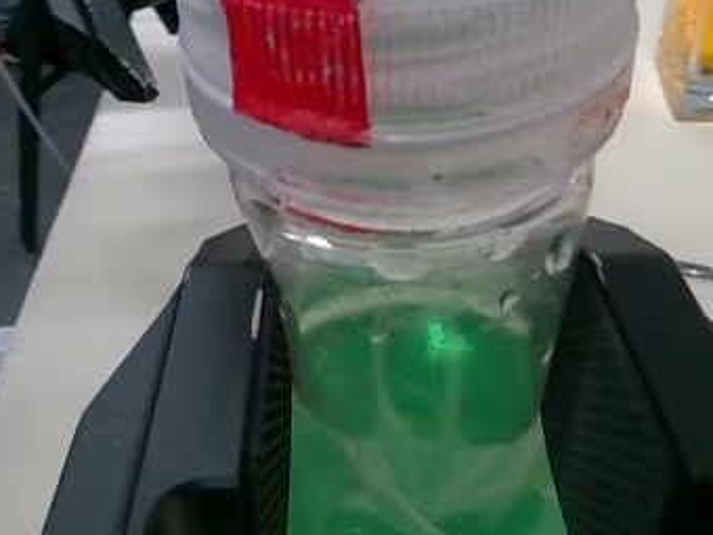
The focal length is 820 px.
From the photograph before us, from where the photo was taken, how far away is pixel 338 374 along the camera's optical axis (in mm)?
80

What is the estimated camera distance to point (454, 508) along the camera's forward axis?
89 millimetres

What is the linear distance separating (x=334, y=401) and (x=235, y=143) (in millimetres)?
30

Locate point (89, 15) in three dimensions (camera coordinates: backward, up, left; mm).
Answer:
(-199, 63, 67)

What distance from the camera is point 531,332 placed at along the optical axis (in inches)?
3.09

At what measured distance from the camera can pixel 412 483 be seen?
86 mm

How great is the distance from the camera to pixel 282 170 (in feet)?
0.210

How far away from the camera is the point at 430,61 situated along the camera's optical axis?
56mm

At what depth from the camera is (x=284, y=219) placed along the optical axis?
70 mm

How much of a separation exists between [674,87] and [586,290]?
0.314 metres

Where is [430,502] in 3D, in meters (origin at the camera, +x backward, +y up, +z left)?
(-0.088, -0.024, -0.008)

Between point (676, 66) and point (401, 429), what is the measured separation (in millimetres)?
320

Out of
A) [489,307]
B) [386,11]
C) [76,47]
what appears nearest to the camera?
[386,11]

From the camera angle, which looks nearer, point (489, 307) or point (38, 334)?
point (489, 307)

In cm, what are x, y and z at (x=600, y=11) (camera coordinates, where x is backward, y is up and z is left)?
(-5.9, 1.9, -1.8)

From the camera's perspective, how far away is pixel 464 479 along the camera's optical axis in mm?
86

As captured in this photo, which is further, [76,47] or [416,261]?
[76,47]

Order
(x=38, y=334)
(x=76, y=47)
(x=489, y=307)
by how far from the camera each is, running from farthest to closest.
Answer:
(x=38, y=334) → (x=76, y=47) → (x=489, y=307)

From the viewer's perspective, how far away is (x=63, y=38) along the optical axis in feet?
0.686

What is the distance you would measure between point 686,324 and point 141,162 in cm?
30.6

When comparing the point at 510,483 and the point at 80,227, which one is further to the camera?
the point at 80,227

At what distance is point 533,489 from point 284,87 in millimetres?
53
